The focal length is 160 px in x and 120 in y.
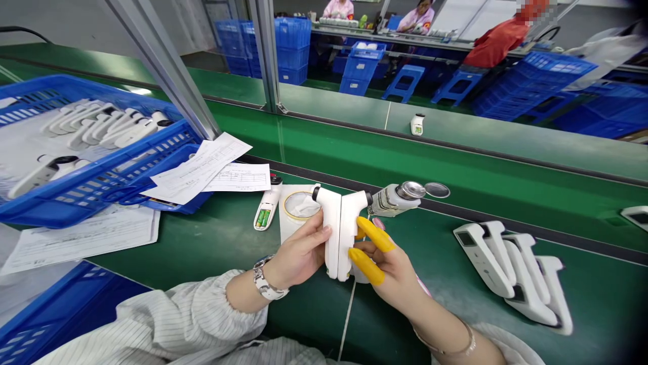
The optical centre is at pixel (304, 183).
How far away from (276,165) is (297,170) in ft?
0.21

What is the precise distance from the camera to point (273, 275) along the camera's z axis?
189 mm

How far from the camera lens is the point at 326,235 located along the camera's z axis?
0.20 meters

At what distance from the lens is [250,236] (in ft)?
1.03

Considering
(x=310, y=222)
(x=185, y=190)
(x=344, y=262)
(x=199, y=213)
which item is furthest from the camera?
(x=199, y=213)

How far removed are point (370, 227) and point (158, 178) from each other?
423mm

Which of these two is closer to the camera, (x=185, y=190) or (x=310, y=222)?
(x=310, y=222)

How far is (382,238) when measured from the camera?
19.1 cm

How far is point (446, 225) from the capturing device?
35.0cm

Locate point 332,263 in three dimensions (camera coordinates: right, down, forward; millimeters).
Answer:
(34, 129, 192)

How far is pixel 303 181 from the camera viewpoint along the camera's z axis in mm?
397

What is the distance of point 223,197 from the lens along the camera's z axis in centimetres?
36.2

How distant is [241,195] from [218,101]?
0.56 meters

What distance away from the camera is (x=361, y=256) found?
181mm

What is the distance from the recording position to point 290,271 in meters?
0.18

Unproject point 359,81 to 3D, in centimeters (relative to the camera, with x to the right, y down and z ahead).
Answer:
(77.2, -189.9, 221.0)

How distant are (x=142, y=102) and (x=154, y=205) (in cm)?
44.7

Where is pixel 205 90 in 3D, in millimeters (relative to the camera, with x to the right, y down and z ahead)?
(-436, -545, 700)

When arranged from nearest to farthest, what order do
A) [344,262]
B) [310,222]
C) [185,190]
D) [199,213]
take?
[344,262] < [310,222] < [185,190] < [199,213]

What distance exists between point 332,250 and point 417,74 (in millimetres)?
3059

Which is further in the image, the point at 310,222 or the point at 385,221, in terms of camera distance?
the point at 385,221

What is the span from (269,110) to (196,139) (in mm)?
332

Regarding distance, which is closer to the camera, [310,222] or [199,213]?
[310,222]
